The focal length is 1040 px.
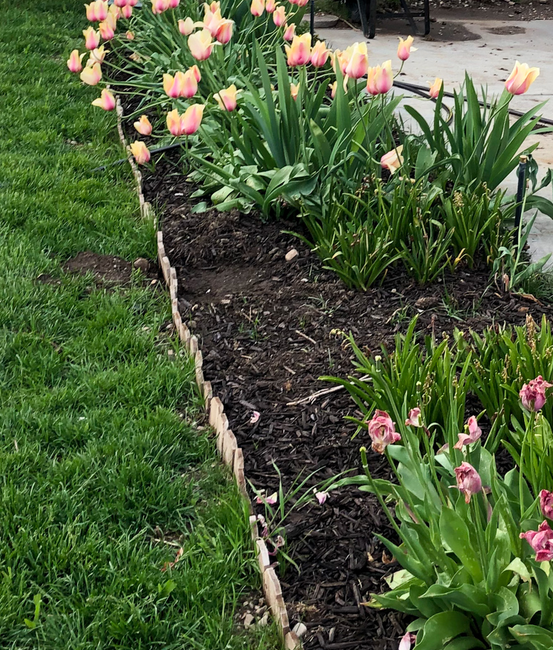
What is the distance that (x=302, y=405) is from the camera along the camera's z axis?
9.67ft

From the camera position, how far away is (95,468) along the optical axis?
9.13 ft

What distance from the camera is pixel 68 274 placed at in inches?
157

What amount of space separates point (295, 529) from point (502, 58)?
18.5ft

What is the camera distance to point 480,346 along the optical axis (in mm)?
2908

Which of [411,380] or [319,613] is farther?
[411,380]

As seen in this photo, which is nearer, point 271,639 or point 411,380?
point 271,639

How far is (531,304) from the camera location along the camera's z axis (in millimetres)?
3443

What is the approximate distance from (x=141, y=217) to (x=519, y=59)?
12.7ft

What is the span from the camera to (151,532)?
262 cm

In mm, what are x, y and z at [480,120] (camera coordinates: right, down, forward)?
(741, -742, 3889)

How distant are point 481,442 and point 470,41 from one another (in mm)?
6033

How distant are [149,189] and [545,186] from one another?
5.81 ft

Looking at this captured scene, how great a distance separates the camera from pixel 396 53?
298 inches

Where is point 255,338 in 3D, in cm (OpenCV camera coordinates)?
(-7, 4, 337)

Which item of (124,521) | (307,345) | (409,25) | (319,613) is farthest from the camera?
(409,25)

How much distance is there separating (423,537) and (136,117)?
13.9 feet

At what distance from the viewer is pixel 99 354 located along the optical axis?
3394mm

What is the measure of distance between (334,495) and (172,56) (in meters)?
3.58

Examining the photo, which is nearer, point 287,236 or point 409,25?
point 287,236

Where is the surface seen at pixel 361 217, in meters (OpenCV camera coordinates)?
(0.31, -0.39, 3.84)

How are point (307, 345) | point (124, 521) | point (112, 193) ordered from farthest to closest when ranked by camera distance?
point (112, 193) > point (307, 345) > point (124, 521)

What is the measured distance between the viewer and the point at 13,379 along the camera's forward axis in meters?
3.24
